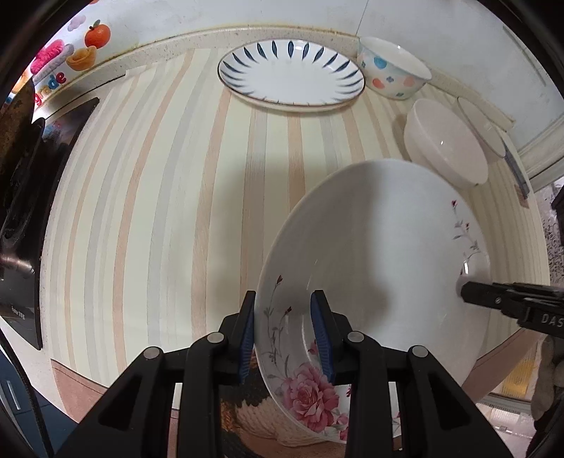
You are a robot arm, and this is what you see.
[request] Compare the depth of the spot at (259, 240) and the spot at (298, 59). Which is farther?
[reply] The spot at (298, 59).
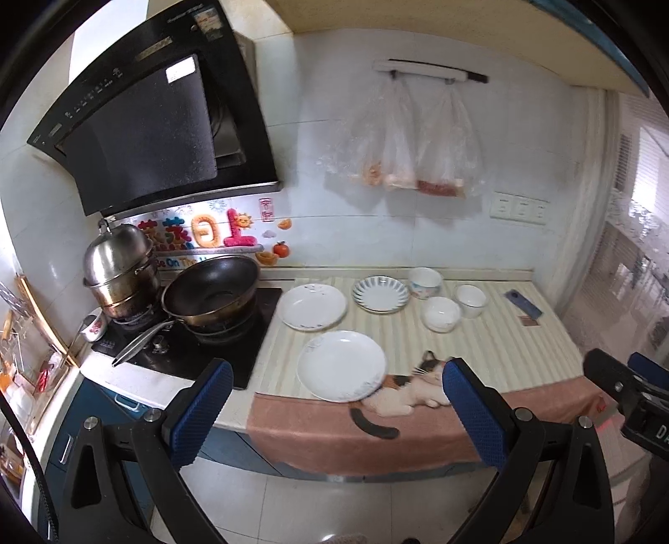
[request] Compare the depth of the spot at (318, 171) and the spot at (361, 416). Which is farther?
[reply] The spot at (318, 171).
